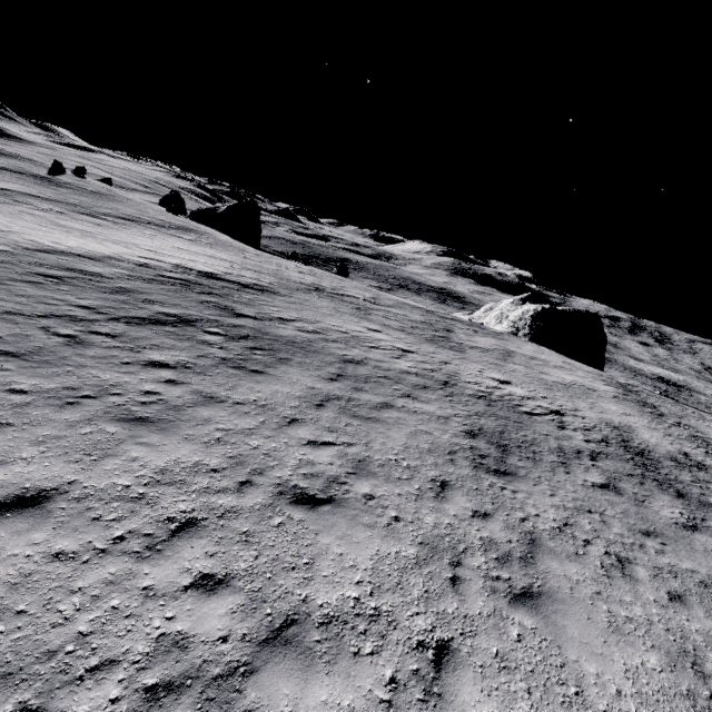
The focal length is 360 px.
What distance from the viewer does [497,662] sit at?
16.4 ft

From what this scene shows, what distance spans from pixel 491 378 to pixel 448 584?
14.7m

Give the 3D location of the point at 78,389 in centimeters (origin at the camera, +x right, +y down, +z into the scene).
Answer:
(-615, 75, 789)

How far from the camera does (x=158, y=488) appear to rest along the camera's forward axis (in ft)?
19.9

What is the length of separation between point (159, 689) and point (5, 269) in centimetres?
1562

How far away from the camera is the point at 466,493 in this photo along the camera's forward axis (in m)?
8.69

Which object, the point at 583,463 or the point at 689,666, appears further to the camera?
the point at 583,463

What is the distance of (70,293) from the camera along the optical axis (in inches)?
503

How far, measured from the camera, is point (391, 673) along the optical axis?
4.45 m

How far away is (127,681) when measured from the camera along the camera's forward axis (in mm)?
3658

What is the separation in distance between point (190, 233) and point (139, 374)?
32.2 meters

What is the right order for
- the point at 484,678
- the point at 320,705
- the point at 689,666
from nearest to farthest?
the point at 320,705 → the point at 484,678 → the point at 689,666

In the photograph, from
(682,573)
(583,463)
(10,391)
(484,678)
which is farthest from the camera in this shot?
(583,463)

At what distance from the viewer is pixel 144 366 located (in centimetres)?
965

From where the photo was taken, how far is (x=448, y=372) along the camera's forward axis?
18.1 m

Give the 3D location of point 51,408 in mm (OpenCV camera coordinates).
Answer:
(-6056, 1052, 7086)

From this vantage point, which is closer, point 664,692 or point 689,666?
point 664,692

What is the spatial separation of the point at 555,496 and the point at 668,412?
2109 cm

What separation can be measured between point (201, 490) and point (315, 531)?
2.14 meters

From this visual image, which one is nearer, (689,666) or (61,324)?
(689,666)

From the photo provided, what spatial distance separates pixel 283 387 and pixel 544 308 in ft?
127

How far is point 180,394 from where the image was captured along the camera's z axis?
29.3ft

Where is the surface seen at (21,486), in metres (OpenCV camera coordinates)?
(-5.02, 1.96, 5.34)
